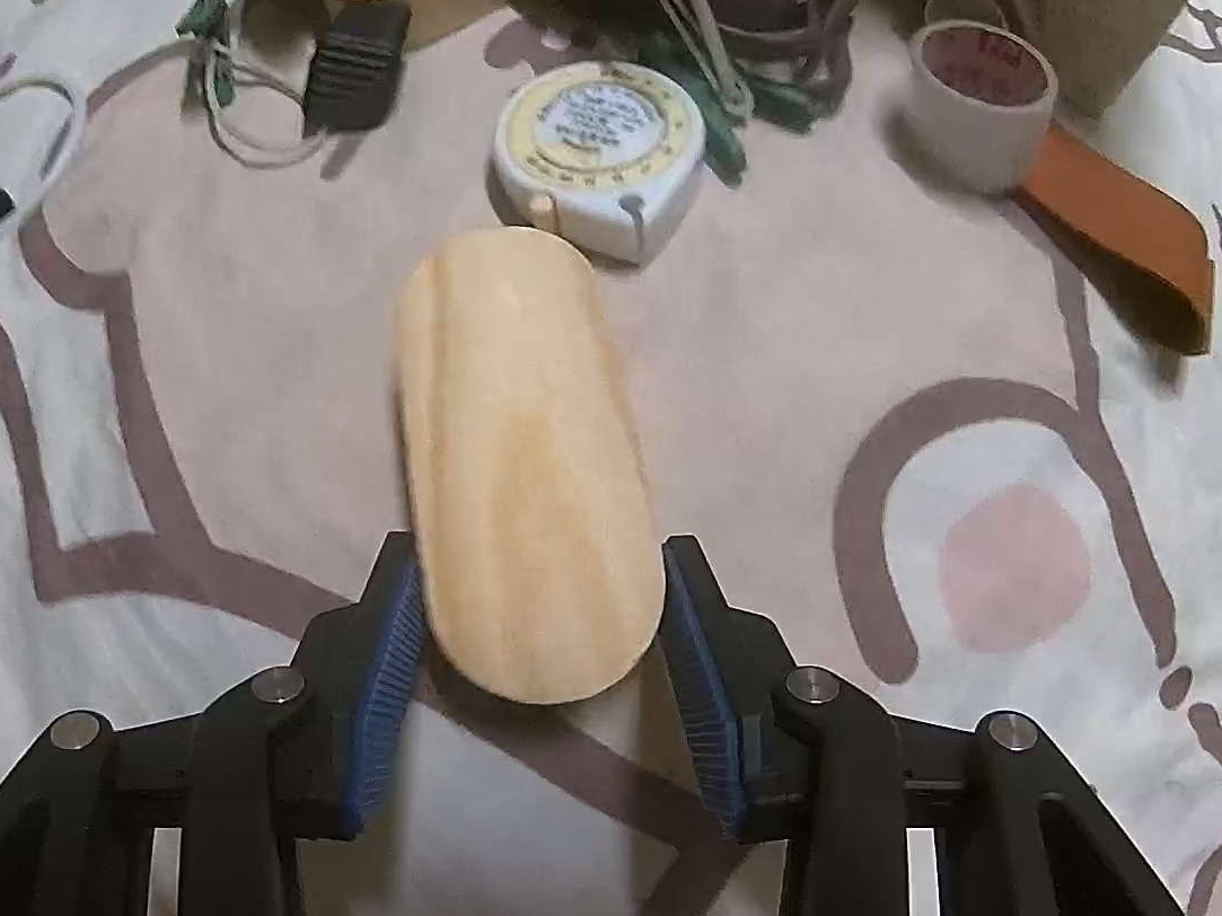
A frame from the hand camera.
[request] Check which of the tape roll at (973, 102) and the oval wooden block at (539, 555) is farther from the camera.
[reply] tape roll
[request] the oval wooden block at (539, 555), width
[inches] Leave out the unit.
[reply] 1.5
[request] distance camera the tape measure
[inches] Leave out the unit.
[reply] 6.0
